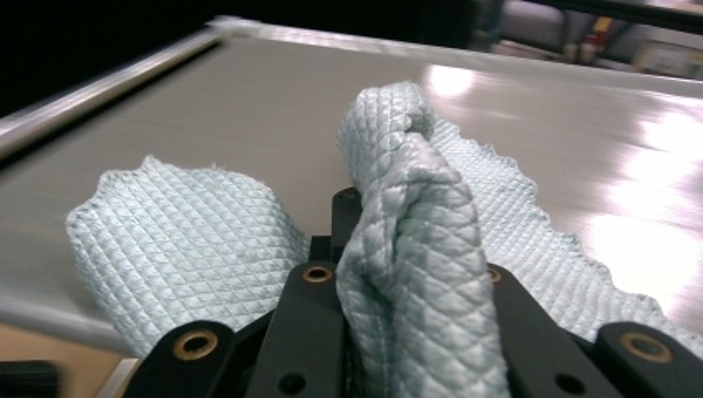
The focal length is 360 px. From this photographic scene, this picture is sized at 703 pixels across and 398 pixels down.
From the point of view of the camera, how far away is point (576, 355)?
0.055 m

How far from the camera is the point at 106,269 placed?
9.8 centimetres

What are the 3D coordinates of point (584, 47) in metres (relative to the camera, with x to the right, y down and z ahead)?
(1.945, -1.261, 2.976)

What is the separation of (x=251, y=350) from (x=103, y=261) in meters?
0.059

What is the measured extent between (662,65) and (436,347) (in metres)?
1.570

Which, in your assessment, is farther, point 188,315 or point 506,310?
point 188,315

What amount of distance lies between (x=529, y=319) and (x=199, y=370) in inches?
2.21

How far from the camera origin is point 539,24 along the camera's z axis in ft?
8.891

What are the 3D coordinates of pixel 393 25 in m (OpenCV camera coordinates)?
(0.165, -0.663, 1.376)

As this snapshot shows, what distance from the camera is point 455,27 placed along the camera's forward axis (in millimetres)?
1340

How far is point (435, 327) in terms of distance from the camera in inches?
2.19

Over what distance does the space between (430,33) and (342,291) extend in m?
1.483

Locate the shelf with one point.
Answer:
(249, 100)

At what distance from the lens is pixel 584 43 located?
2965 millimetres

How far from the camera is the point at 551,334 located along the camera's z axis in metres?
0.060

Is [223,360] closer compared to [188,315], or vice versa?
[223,360]

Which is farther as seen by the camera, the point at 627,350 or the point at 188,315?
the point at 188,315

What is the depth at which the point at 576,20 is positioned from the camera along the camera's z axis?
111.17 inches
